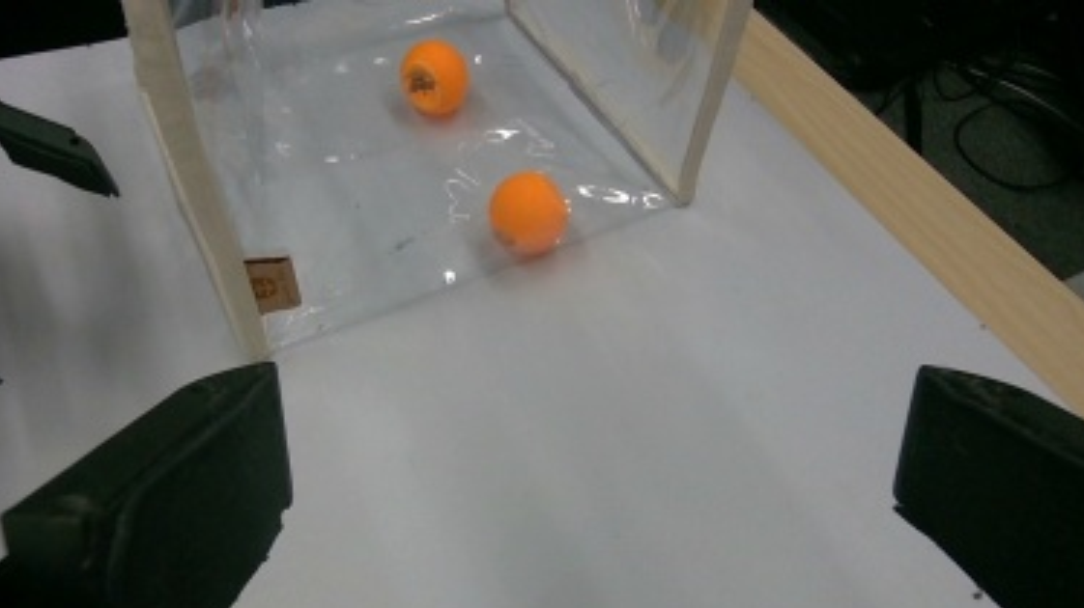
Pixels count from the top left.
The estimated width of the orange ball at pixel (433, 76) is 3.8 cm.
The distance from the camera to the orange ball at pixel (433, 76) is 35.7 cm.
